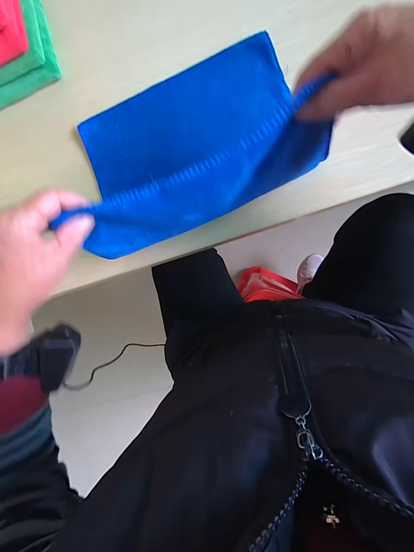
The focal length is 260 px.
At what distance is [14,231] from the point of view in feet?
0.641

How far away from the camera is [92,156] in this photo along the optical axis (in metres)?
0.375

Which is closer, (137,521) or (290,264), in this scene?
(137,521)

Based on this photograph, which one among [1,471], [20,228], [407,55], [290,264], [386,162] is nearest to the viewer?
[407,55]

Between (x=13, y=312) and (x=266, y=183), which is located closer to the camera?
(x=13, y=312)

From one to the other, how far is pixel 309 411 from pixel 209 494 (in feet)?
0.218

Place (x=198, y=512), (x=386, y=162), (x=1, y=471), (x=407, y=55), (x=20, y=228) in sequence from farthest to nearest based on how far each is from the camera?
(x=386, y=162)
(x=1, y=471)
(x=20, y=228)
(x=407, y=55)
(x=198, y=512)

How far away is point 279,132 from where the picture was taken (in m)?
0.207

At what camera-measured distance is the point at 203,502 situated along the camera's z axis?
0.125m

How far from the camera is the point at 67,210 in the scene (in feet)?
0.757

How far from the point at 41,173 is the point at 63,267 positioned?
441mm

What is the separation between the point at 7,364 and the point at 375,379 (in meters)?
0.280

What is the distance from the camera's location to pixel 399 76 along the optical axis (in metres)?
0.160

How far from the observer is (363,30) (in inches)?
6.48

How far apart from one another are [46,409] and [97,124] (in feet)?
1.229

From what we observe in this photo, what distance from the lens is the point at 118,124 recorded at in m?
0.375

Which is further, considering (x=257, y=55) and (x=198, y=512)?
(x=257, y=55)

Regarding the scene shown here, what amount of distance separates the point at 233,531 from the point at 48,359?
20.4cm

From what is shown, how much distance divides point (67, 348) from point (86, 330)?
16.35 inches

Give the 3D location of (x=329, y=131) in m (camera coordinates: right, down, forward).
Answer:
(0.115, -0.136, 0.246)

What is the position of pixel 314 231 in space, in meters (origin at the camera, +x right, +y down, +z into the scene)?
(0.431, -0.178, 1.050)

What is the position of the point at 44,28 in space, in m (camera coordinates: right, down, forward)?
(-0.242, -0.368, 0.390)

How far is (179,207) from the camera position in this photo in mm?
248
